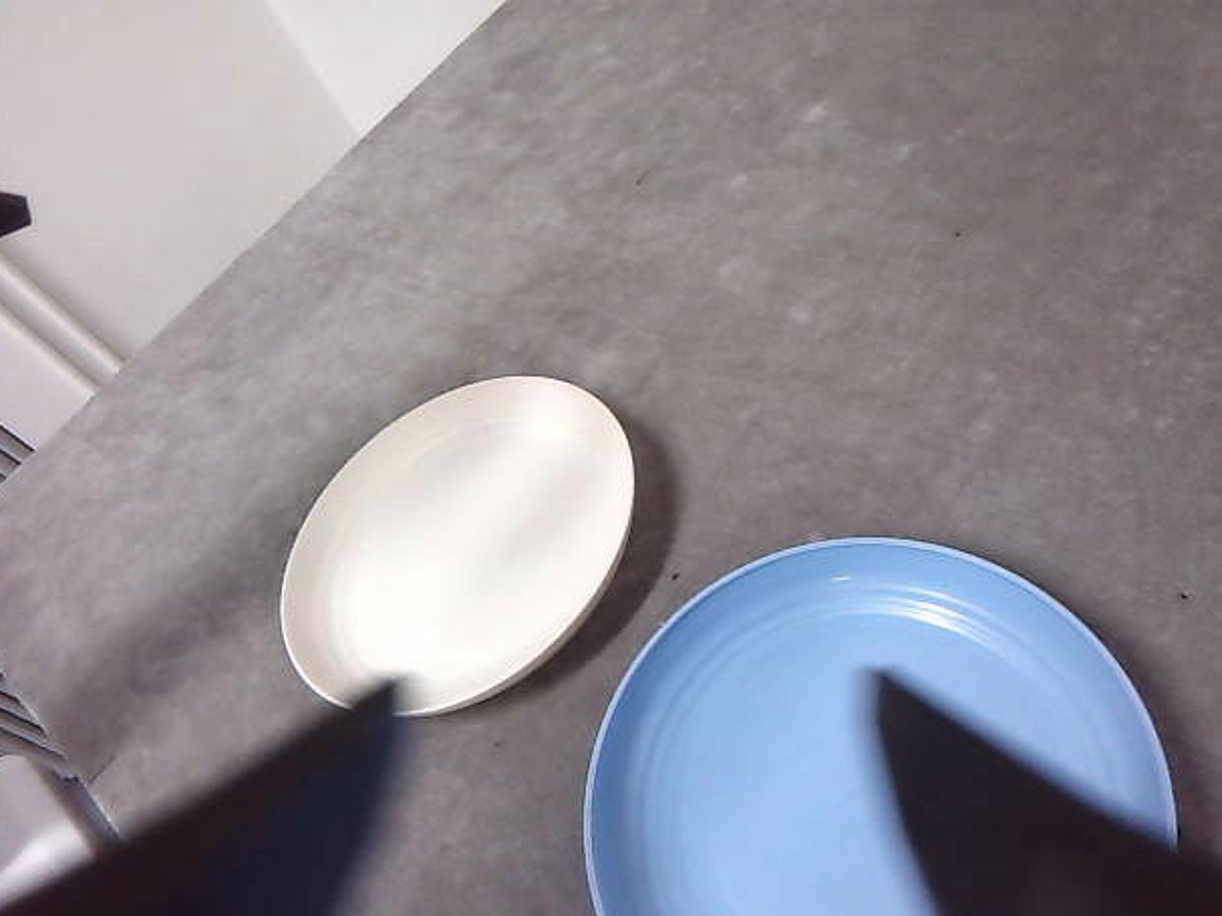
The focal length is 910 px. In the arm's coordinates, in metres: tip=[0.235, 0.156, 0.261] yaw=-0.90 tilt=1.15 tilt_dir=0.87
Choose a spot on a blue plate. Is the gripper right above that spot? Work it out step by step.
Blue plate: pixel (745, 836)
Where the gripper would land: below the image
Offset right in the image ~ -0.052 m
Offset up in the image ~ 0.068 m
Image right, in the arm's axes = (cos(yaw), sin(yaw)) = (cos(-0.90), sin(-0.90)) = (0.622, -0.783)
Image up, in the arm's axes = (-sin(yaw), cos(yaw)) = (0.783, 0.622)
Move = offset right * image right + offset up * image up = -0.052 * (0.622, -0.783) + 0.068 * (0.783, 0.622) = (0.021, 0.083) m
New position = tip + move = (0.235, 0.156) + (0.021, 0.083) = (0.256, 0.239) m
Length of the move = sqrt(0.021**2 + 0.083**2) = 0.086 m
Lined up (within 0.02 m)? 0.086 >= 0.02, so no
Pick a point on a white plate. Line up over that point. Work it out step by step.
White plate: pixel (460, 548)
Where the gripper would land: below the image
Offset right in the image ~ -0.189 m
Offset up in the image ~ 0.229 m
Image right, in the arm's axes = (cos(yaw), sin(yaw)) = (cos(-0.90), sin(-0.90)) = (0.622, -0.783)
Image up, in the arm's axes = (-sin(yaw), cos(yaw)) = (0.783, 0.622)
Move = offset right * image right + offset up * image up = -0.189 * (0.622, -0.783) + 0.229 * (0.783, 0.622) = (0.062, 0.290) m
New position = tip + move = (0.235, 0.156) + (0.062, 0.290) = (0.297, 0.446) m
Length of the move = sqrt(0.062**2 + 0.290**2) = 0.297 m
Lined up before moving (within 0.02 m)? 0.297 >= 0.02, so no
